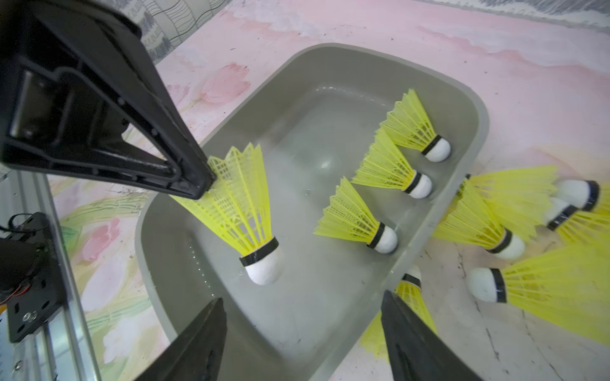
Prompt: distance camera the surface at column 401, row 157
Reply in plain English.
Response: The distance between the lens and the surface at column 401, row 157 is 8.9 in.

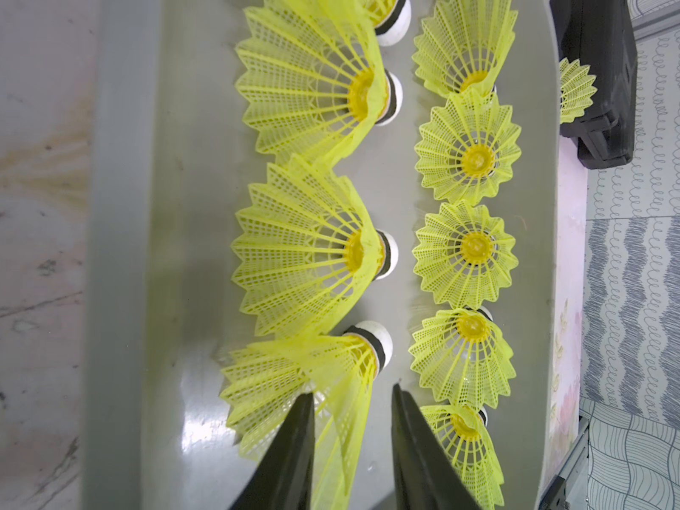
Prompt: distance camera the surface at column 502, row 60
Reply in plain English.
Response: The distance between the lens and the surface at column 502, row 60 is 6.5 in.

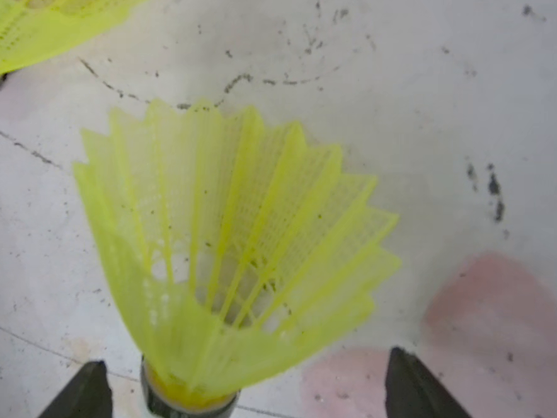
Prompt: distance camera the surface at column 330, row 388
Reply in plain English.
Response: The distance between the lens and the surface at column 330, row 388 is 4.9 in.

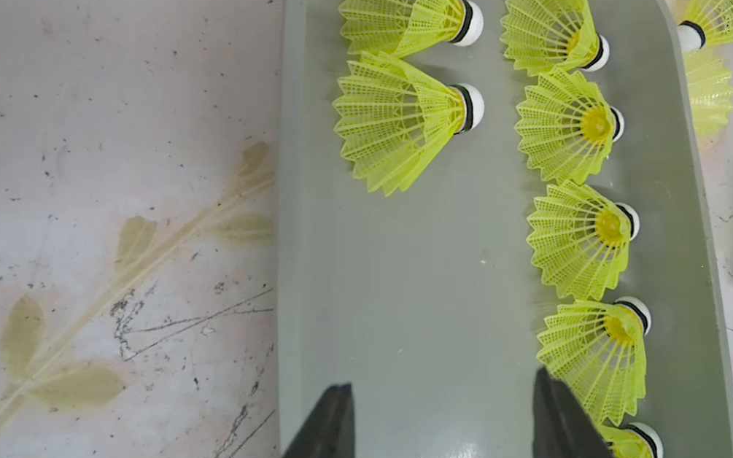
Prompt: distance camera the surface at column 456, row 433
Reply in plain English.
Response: The distance between the lens and the surface at column 456, row 433 is 10.9 in.

